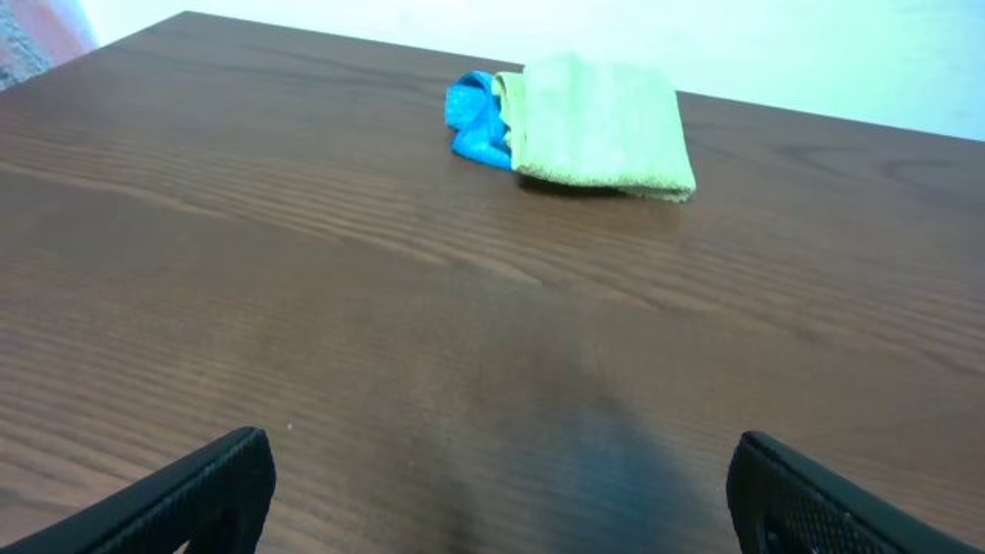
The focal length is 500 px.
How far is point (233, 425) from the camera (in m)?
0.242
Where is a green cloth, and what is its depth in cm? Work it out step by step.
Position in the image: (590, 114)
Endpoints: (502, 109), (683, 136)
Size in pixels = √((683 − 502)² + (136 − 109)²) = 183 px
Real size ≈ 14.3 cm
Distance = focal length × real size ÷ size in pixels = 500 × 14.3 ÷ 183 = 39.1 cm
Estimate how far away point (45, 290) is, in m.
0.295
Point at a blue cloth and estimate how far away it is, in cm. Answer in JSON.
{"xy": [473, 120], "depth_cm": 42.3}
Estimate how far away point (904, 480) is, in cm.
24.5
